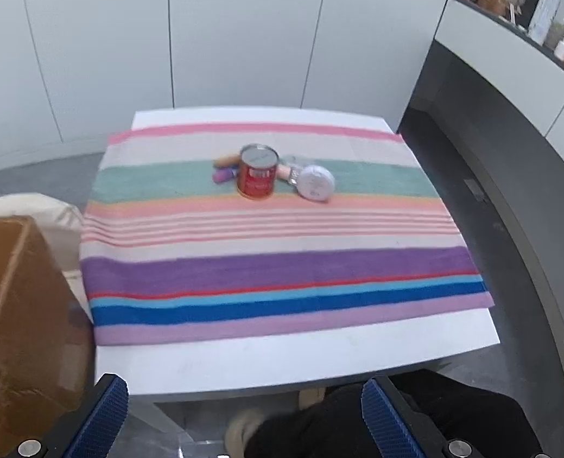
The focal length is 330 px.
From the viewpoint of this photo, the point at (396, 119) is 130.4 cm away.
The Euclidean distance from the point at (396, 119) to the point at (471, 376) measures 101.4 cm.
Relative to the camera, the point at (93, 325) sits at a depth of 31.7 cm.
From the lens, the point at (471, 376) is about 83.9 cm away.
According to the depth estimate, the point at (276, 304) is 38.1 cm from the camera.
